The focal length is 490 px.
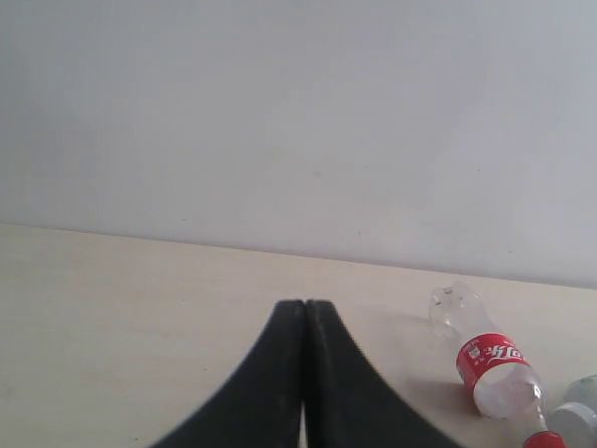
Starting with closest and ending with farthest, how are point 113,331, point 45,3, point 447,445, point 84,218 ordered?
point 447,445
point 113,331
point 45,3
point 84,218

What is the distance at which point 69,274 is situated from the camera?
1.865 ft

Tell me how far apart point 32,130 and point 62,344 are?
0.295m

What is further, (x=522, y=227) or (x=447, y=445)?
(x=522, y=227)

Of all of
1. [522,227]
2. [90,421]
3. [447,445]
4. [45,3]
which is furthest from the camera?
[522,227]

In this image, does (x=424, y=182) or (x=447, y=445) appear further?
(x=424, y=182)

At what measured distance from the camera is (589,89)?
67.7cm

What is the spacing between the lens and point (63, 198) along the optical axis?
25.68 inches

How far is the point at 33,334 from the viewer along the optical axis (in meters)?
0.468

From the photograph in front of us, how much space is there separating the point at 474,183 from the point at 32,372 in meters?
0.584

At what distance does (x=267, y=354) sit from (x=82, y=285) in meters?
0.521

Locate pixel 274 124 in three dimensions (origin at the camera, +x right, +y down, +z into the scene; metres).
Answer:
(-0.031, -0.130, 0.643)

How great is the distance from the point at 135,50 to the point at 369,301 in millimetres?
419

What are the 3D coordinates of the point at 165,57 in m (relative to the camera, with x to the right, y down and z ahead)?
(-0.161, -0.202, 0.599)

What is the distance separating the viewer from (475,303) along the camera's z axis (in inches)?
21.32

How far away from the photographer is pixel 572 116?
689 millimetres

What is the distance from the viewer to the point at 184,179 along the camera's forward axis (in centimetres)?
66.1

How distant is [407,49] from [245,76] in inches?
8.23

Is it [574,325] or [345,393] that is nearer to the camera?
[345,393]

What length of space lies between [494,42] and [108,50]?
1.586 feet

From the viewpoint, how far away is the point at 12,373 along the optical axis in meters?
0.420

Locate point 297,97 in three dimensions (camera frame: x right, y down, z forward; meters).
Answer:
(-0.001, -0.163, 0.633)

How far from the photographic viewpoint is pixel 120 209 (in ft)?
2.188
